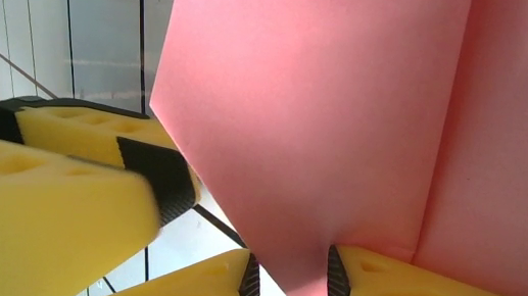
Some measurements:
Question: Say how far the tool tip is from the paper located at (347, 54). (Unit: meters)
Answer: approx. 0.050 meters

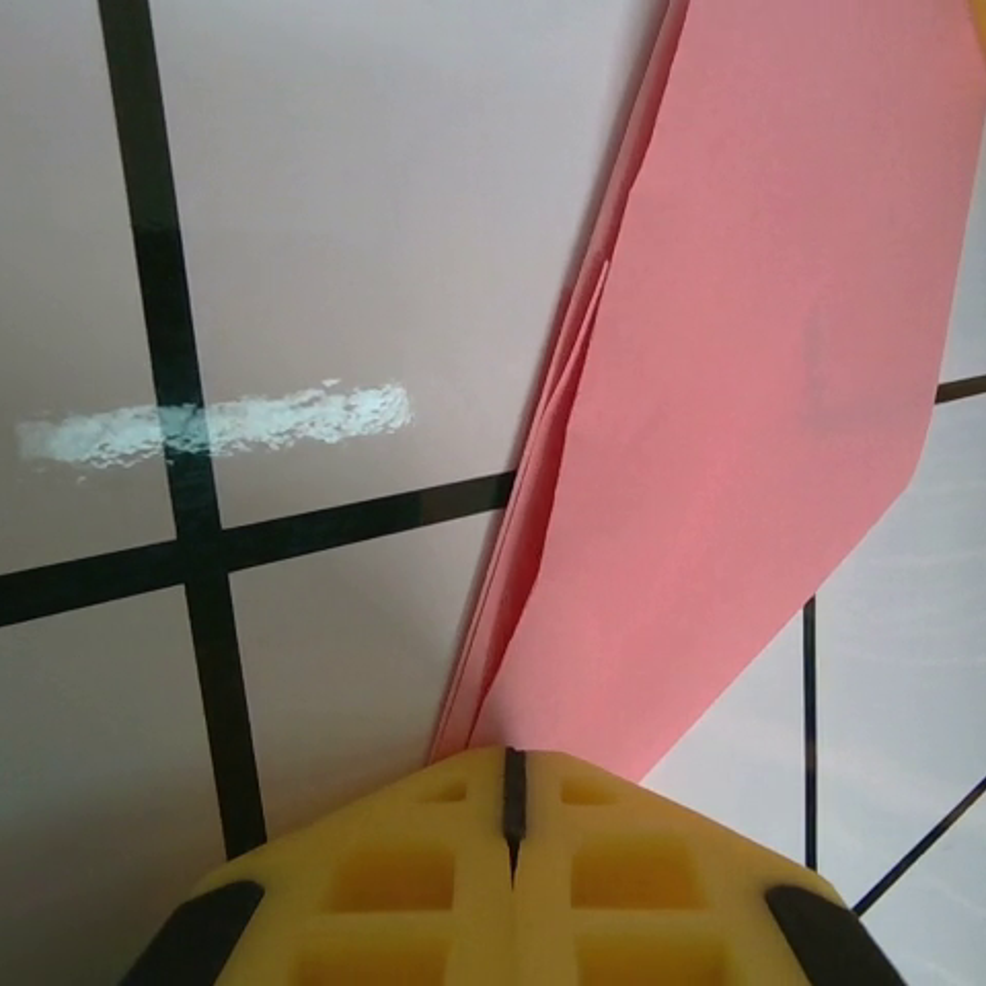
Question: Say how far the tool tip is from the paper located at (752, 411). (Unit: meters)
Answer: approx. 0.067 meters

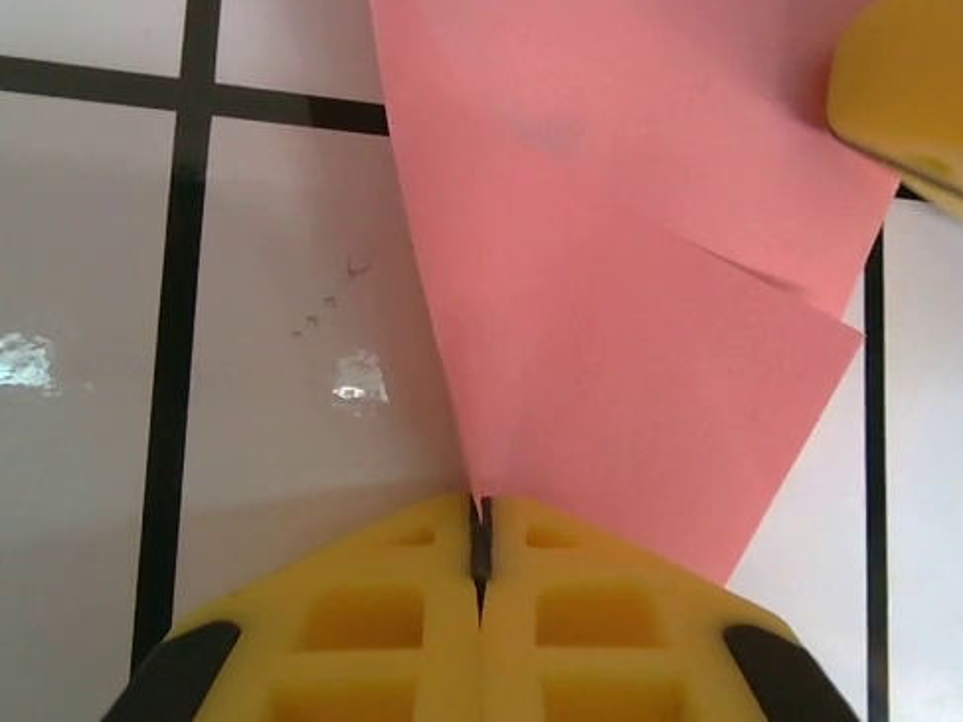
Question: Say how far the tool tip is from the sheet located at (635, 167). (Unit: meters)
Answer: approx. 0.050 meters

